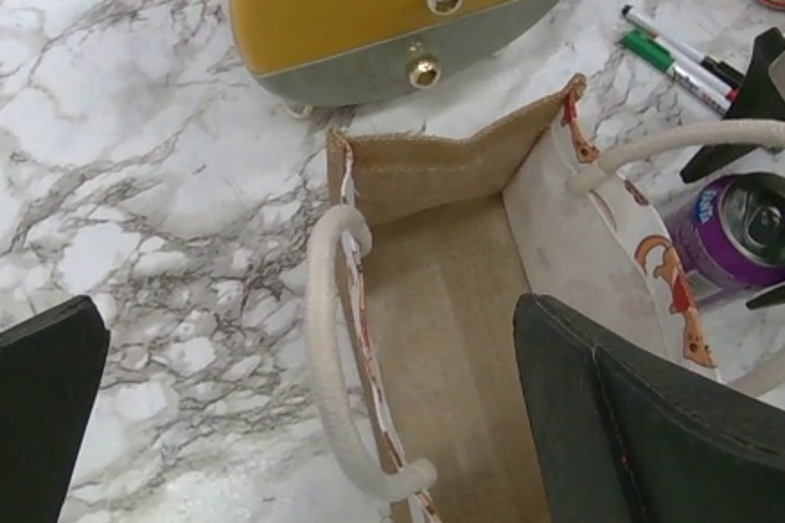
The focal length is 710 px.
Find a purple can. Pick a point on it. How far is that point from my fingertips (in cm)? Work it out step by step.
Where the fingertips would meet: pixel (308, 311), depth ≈ 14.9 cm
Purple can: pixel (744, 236), depth ≈ 36.9 cm
Ahead = object depth − fingertip depth = 36.9 − 14.9 = 22.0 cm
Right of the fingertips ≈ 22.0 cm
Down from the fingertips ≈ -1.2 cm
Total distance = √(ahead² + right² + down²) = √(22.0² + 22.0² + (-1.2)²) = 31.1 cm
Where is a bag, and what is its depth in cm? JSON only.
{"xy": [441, 230], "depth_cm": 48.1}
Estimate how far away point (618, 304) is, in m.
0.366
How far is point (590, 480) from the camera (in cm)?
10.7
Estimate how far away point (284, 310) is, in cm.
46.5
